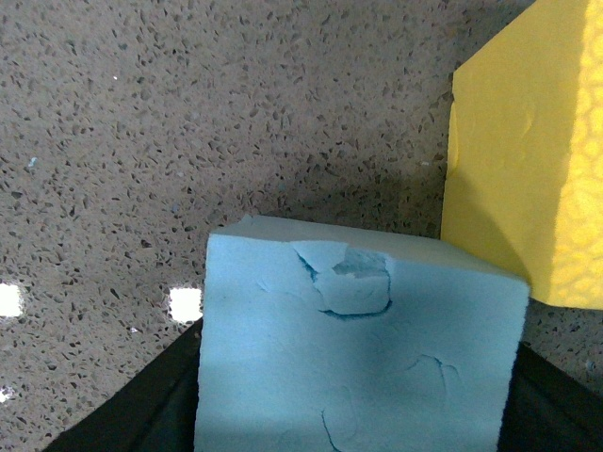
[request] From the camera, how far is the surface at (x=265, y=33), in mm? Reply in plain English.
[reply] The camera is separated from the surface at (x=265, y=33) by 118 mm.
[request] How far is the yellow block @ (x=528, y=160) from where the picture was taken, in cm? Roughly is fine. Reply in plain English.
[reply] In this image, the depth of the yellow block @ (x=528, y=160) is roughly 7 cm.
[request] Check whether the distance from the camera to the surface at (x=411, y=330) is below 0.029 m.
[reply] No
